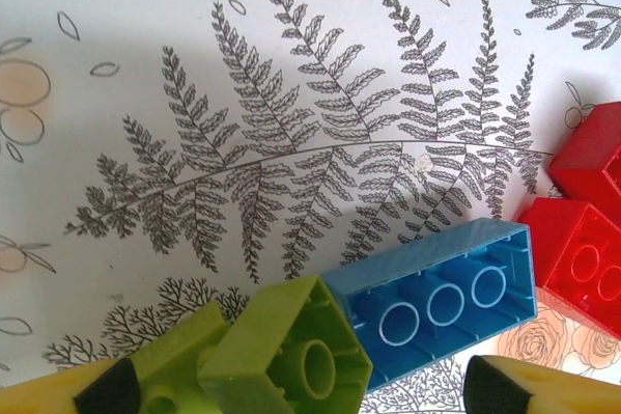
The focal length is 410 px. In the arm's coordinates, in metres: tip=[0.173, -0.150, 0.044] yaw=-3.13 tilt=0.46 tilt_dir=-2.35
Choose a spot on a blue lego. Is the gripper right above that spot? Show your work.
Blue lego: pixel (440, 300)
Spot straight below the gripper: (300, 375)
Offset right in the image: about 0.052 m
Offset up in the image: about 0.006 m
Image right, in the arm's axes = (cos(yaw), sin(yaw)) = (cos(-3.13), sin(-3.13)) = (-1.000, -0.012)
Image up, in the arm's axes = (-sin(yaw), cos(yaw)) = (0.012, -1.000)
Move = offset right * image right + offset up * image up = 0.052 * (-1.000, -0.012) + 0.006 * (0.012, -1.000) = (-0.052, -0.007) m
New position = tip + move = (0.173, -0.150) + (-0.052, -0.007) = (0.121, -0.157) m
Length of the move = sqrt((-0.052)^2 + (-0.007)^2) = 0.052 m
Lined up (within 0.02 m)? 0.052 >= 0.02, so no
